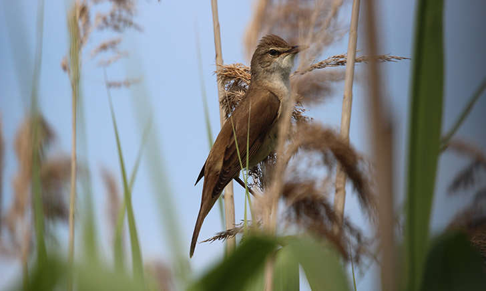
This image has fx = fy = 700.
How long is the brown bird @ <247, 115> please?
about 0.180 m

